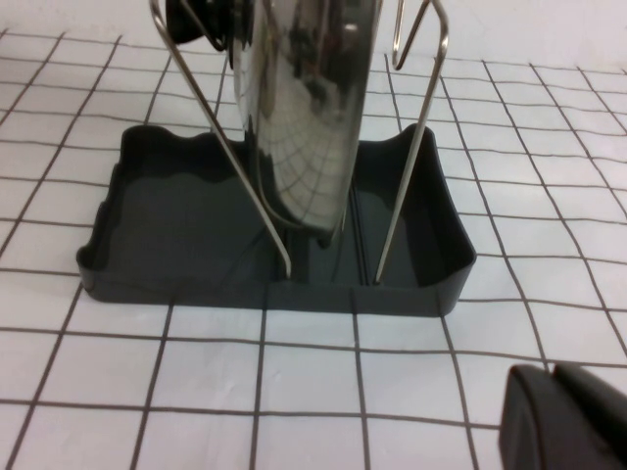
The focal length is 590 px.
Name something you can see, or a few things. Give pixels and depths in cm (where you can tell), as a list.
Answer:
- dark grey wavy-rimmed tray rack [137,211]: 35.6 cm
- round shiny stainless-steel pot lid [310,108]

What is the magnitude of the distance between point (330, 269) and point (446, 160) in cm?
15.6

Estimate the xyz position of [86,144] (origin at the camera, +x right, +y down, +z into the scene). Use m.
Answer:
(-0.154, -0.071, 0.410)

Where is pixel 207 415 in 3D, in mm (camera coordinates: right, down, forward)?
(-45, 72, 257)

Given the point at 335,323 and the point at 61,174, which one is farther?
the point at 61,174

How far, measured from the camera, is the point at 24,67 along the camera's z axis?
480 mm

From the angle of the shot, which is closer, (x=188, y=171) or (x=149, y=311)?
(x=149, y=311)

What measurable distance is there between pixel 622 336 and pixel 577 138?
210 mm

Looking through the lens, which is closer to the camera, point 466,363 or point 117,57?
point 466,363

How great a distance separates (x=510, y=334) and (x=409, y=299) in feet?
0.191

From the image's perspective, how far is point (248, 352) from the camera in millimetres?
283

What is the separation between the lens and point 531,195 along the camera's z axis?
41.6 cm

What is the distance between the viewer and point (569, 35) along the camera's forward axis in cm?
54.1

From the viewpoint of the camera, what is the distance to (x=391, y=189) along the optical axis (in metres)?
0.398

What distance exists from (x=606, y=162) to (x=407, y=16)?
21.0 cm

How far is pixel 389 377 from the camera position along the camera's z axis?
0.284 m

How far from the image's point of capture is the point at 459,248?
32.9cm

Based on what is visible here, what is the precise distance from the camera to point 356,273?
0.337m
